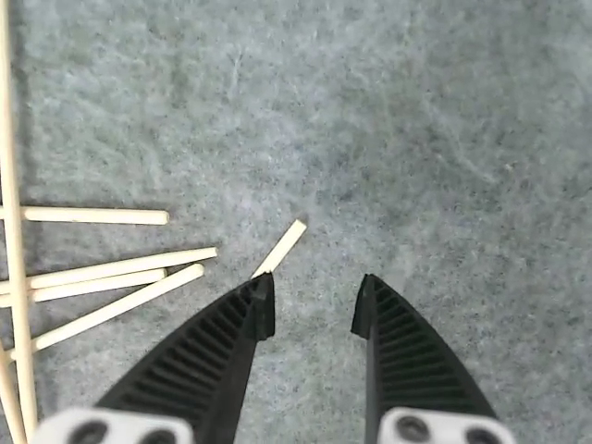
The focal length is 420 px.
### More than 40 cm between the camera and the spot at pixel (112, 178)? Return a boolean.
False

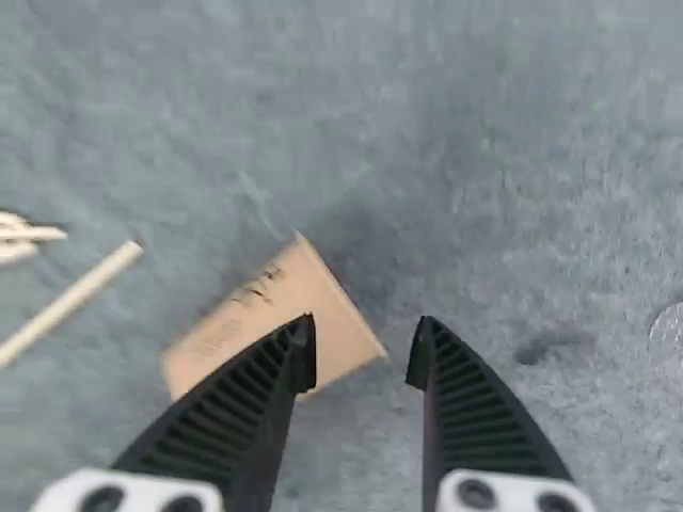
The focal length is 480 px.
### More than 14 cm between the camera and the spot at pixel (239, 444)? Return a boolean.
False

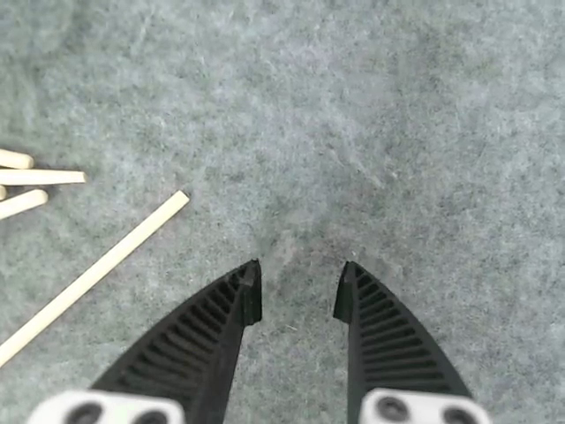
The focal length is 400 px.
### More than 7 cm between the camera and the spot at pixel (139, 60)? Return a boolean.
True

